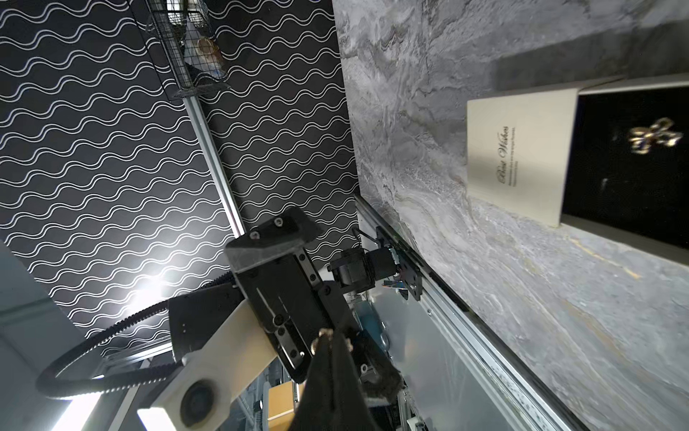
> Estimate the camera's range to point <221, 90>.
Estimated at 626 millimeters.
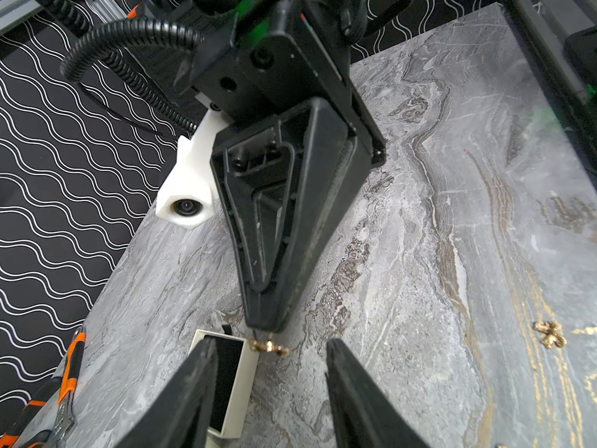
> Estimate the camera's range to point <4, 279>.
Estimated at 388 millimeters.
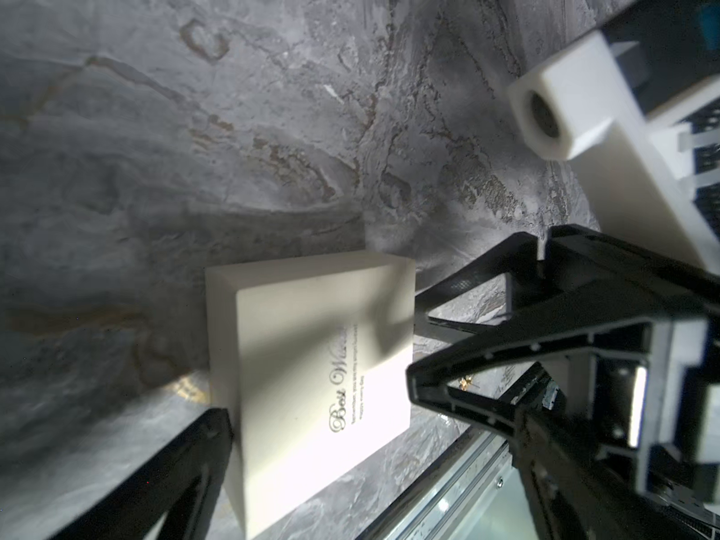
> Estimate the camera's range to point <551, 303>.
Estimated at 106 millimeters.
